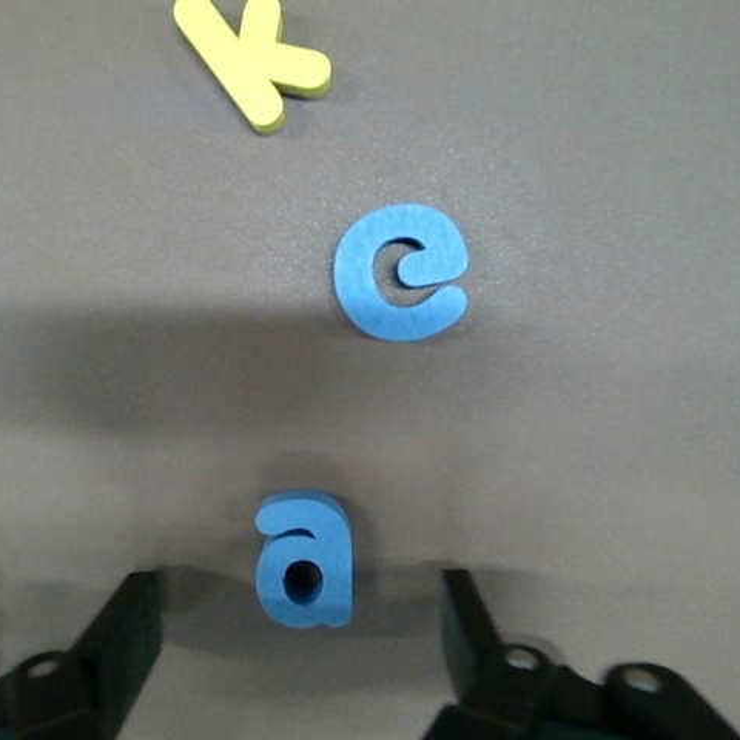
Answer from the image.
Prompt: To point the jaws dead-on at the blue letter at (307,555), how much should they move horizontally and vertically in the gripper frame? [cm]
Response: 0.3 to the right, then 1.8 up

